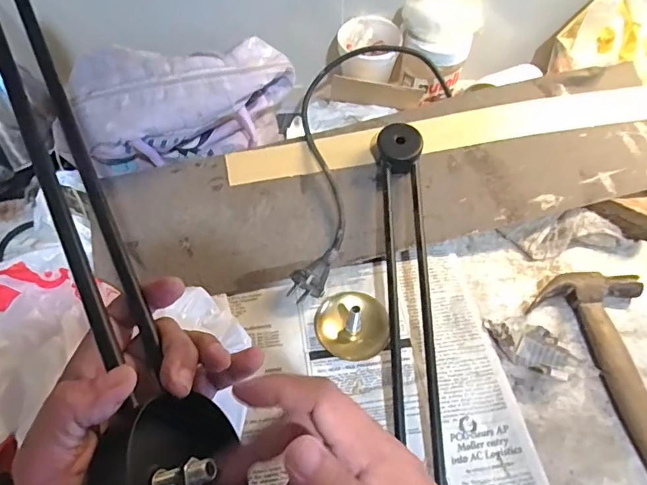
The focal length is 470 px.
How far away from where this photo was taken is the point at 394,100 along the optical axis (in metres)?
0.591

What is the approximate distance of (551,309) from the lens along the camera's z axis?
46.8 cm

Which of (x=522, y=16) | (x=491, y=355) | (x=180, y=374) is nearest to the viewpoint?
(x=180, y=374)

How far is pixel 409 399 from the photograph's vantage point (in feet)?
1.341

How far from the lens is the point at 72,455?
0.200m

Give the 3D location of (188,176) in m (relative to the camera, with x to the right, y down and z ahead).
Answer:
(-0.147, -0.072, 0.510)

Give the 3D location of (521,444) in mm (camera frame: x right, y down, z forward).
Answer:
(162, 166, 386)

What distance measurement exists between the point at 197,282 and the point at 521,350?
12.42 inches

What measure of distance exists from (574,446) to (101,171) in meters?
0.540

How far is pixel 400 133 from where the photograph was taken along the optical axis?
495 millimetres

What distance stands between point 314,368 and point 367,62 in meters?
0.366

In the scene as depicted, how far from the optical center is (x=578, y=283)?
1.516 feet

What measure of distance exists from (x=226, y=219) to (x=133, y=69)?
0.552ft

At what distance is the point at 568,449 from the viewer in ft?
1.286

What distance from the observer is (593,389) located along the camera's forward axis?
42.1 cm

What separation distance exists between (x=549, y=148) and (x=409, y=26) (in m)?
0.211

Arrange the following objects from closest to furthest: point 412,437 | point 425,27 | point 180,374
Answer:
point 180,374
point 412,437
point 425,27

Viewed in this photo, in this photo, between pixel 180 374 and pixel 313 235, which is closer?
pixel 180 374

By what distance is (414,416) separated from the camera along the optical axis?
1.312 feet

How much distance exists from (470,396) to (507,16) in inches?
21.07

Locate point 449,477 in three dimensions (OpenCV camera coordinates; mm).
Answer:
(100, 187, 374)

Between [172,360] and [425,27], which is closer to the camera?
[172,360]

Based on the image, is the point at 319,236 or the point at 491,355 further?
the point at 319,236
